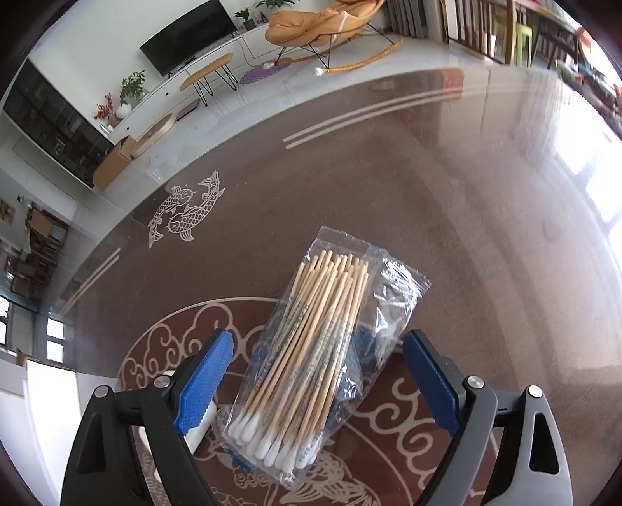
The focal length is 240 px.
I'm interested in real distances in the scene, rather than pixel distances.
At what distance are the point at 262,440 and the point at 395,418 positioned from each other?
70 mm

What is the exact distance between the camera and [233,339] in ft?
0.490

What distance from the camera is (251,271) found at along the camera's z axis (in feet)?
0.539

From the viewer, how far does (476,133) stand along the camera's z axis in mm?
150

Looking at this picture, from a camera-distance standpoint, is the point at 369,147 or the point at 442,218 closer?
the point at 442,218

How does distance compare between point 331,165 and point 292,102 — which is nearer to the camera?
point 331,165

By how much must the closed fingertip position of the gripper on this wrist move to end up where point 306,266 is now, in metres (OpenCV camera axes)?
(-0.006, -0.036, 0.021)

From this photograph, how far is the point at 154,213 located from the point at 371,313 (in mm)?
274

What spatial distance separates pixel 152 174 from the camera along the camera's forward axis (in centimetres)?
148.3

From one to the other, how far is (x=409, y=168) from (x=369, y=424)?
170 mm

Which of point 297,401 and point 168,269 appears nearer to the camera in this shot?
point 297,401

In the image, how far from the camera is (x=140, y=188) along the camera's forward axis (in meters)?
1.494

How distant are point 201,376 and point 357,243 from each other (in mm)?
113

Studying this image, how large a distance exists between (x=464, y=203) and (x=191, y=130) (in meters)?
2.032

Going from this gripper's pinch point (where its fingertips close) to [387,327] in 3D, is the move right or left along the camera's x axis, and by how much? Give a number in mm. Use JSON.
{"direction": "right", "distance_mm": 35}

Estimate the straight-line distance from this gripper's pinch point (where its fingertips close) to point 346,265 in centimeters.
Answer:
4.1

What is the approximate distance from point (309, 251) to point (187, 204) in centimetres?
15.7

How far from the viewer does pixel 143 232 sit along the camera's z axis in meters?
0.236

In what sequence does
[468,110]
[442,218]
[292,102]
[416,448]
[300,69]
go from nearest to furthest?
1. [416,448]
2. [442,218]
3. [468,110]
4. [292,102]
5. [300,69]

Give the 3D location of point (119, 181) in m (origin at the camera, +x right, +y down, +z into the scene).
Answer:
(-2.085, -0.896, 1.789)

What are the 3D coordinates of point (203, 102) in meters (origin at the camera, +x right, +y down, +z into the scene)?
(-1.048, -1.540, 1.683)

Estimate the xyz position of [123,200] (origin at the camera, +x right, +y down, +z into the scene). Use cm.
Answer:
(-170.5, -58.3, 156.4)

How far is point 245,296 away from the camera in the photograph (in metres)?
0.158

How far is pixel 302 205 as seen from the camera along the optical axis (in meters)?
0.172

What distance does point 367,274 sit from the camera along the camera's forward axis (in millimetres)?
127

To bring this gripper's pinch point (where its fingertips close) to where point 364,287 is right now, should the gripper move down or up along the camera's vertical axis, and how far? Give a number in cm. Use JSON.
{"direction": "up", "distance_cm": 2.5}

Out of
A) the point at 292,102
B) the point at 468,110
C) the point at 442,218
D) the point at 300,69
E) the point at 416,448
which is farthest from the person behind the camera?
the point at 300,69
